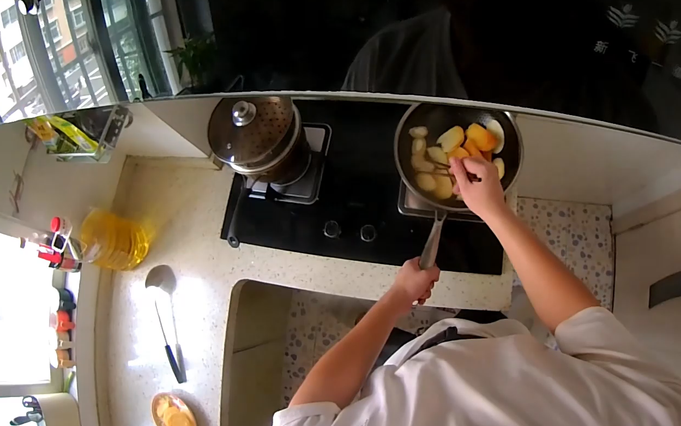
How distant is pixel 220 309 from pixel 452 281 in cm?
63.5

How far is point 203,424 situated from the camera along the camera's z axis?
0.803 metres

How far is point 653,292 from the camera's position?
1004 millimetres

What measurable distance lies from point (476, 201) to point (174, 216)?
0.902m

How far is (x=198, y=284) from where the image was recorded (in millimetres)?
928

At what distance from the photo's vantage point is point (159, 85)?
1.272 m

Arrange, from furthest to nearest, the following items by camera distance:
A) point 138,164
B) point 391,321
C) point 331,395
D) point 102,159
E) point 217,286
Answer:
point 138,164 > point 217,286 > point 102,159 > point 391,321 > point 331,395

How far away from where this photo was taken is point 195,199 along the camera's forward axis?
1.005 metres

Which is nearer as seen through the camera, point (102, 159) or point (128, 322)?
point (102, 159)

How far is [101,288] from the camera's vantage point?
3.133 feet

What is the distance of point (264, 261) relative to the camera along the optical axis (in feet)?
2.901

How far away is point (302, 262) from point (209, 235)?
1.022 ft

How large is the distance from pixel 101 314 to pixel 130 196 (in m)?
0.444

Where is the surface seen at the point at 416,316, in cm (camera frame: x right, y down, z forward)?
(35.0, 49.6, 152.3)

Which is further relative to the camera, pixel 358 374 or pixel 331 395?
pixel 358 374

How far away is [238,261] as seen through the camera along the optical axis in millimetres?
905

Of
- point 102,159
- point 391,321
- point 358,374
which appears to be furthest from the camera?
point 102,159

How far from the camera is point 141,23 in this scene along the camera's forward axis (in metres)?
1.123

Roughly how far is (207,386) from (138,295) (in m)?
0.369

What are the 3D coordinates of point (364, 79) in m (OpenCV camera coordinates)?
(0.028, -0.168, 0.402)

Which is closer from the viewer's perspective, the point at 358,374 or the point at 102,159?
the point at 358,374

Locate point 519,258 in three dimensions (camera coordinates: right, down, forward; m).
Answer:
(0.286, 0.079, 0.488)

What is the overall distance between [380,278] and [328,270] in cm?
13.4
